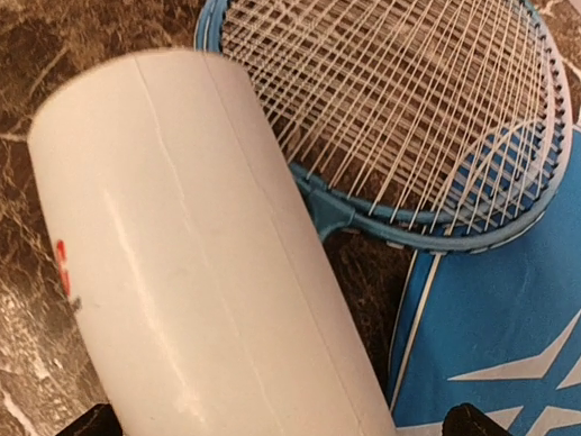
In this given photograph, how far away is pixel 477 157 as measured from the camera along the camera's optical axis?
181 millimetres

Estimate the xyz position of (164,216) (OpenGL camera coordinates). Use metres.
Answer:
(-0.023, 0.000, -0.068)

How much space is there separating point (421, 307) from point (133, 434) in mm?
121

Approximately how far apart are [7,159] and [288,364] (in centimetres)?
17.3

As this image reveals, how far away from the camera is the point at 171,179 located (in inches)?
2.76

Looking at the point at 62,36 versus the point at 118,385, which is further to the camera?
the point at 62,36

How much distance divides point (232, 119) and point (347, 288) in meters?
0.103

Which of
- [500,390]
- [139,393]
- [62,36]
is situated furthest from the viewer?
[62,36]

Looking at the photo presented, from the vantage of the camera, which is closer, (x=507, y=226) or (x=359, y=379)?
(x=359, y=379)

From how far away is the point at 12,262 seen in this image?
0.142 m

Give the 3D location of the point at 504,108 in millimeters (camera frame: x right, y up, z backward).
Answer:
(125, 65, -197)

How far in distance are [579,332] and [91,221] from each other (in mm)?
223

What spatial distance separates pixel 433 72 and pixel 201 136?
0.174 metres

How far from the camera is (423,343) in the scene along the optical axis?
5.79 inches

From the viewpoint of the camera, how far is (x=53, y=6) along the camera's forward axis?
0.180 metres

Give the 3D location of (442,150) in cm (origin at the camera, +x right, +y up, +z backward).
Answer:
(7.8, 3.5, -18.5)

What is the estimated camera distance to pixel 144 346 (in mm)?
64

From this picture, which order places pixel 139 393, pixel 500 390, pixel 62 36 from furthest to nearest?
1. pixel 62 36
2. pixel 500 390
3. pixel 139 393

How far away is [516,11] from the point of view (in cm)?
21.4

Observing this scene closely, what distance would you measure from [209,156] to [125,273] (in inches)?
1.10

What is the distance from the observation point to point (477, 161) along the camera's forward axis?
180 mm

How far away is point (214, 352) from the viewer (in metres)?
0.064

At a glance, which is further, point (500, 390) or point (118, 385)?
point (500, 390)
